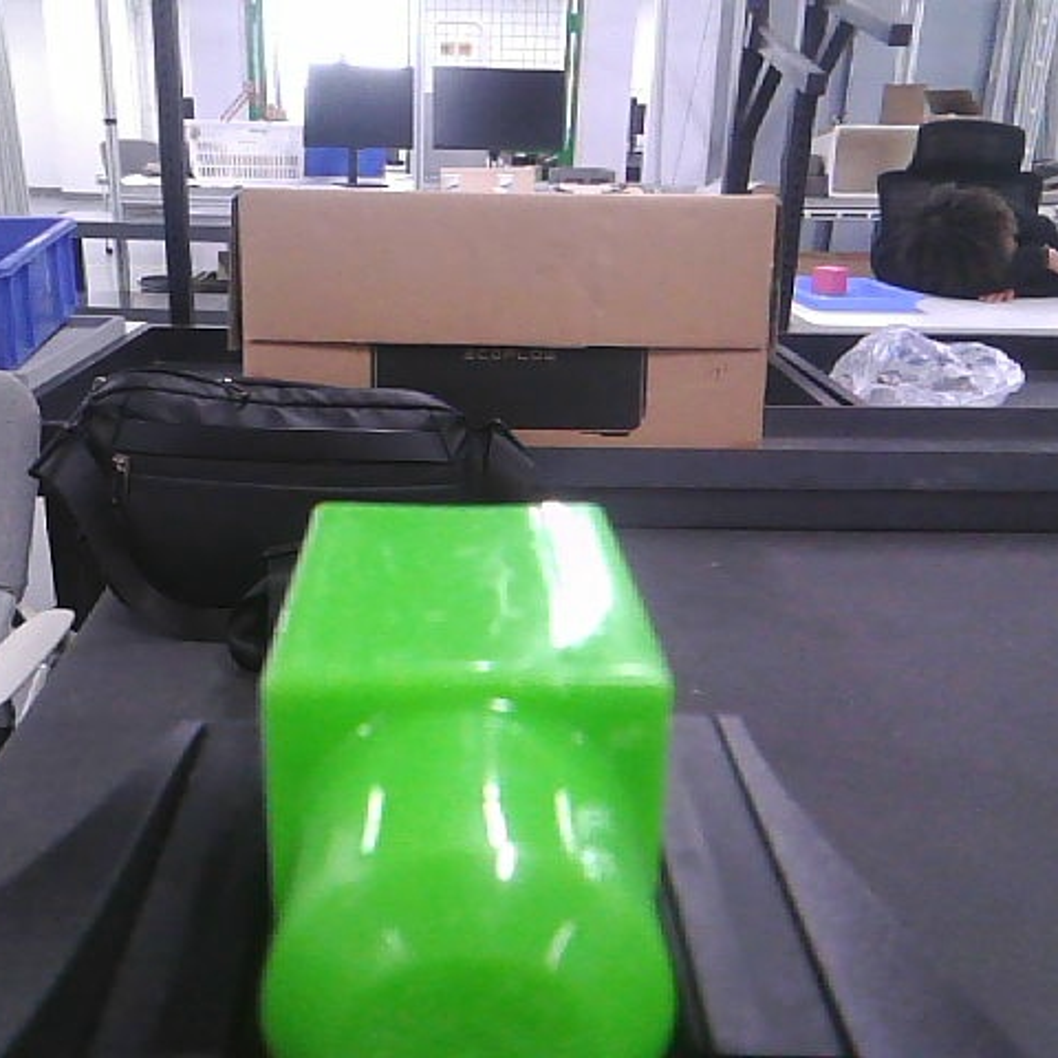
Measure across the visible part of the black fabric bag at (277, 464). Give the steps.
Physical size ~ 25.9 cm
Endpoints: (99, 572), (401, 390)
Size in the image = sqrt((401 - 99)**2 + (572 - 390)**2) = 353 px
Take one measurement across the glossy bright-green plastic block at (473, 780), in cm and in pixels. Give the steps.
Physical size ~ 3.0 cm
Endpoints: (267, 780), (662, 780)
Size in the image = 662 - 267 = 395 px
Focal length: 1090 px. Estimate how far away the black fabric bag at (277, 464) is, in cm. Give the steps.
Distance from the camera = focal length * physical size / size in the image = 1090 * 25.9 / 353 = 80.0 cm
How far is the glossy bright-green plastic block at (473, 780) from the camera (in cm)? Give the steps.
Distance from the camera = focal length * physical size / size in the image = 1090 * 3.0 / 395 = 8.3 cm
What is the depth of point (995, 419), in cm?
118.4
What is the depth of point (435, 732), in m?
0.081
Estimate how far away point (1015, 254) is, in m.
2.272
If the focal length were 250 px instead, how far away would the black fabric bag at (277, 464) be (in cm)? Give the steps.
Distance from the camera = focal length * physical size / size in the image = 250 * 25.9 / 353 = 18.3 cm
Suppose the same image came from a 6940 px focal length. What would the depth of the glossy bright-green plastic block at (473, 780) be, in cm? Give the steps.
Distance from the camera = focal length * physical size / size in the image = 6940 * 3.0 / 395 = 52.7 cm
